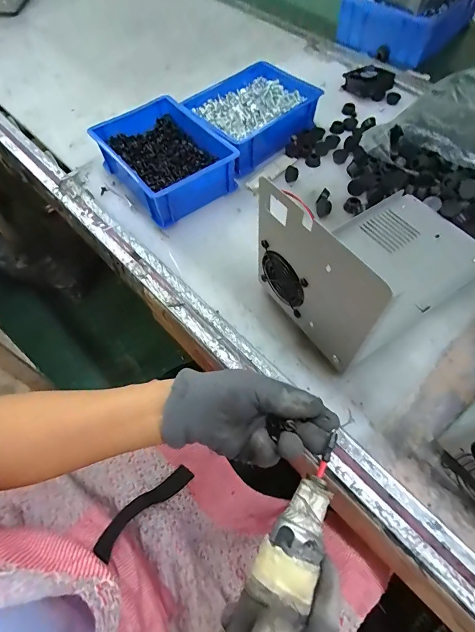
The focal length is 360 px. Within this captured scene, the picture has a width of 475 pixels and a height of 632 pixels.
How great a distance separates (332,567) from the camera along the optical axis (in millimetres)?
246

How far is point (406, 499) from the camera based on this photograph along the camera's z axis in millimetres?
336

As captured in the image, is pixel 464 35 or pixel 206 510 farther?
pixel 464 35

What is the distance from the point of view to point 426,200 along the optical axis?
0.51 m

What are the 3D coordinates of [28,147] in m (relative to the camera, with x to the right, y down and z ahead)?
(-0.367, -0.296, 0.628)

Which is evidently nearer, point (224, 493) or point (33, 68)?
point (224, 493)

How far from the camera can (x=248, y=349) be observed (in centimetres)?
41.8

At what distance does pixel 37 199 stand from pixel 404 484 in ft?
5.46

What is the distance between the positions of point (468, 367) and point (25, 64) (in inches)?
39.10

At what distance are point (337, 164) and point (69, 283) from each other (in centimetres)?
111.9

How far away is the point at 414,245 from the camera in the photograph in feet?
1.55

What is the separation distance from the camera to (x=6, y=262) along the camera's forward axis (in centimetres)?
130.1

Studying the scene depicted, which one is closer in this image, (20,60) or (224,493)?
(224,493)

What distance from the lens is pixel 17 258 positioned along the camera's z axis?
51.36 inches

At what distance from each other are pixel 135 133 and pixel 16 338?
1.12 meters

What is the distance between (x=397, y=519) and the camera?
327 mm

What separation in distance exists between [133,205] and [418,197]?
0.42 m

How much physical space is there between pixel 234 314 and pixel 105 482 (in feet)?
0.84

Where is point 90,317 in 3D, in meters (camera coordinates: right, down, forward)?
(-0.569, 0.007, 1.382)

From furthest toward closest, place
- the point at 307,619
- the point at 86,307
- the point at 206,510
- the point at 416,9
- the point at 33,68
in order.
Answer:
1. the point at 86,307
2. the point at 33,68
3. the point at 416,9
4. the point at 206,510
5. the point at 307,619

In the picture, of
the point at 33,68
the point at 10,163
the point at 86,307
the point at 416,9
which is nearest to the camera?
the point at 416,9

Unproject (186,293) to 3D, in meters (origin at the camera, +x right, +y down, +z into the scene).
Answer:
(-0.066, -0.029, 0.462)

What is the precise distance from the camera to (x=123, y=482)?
1.427 feet
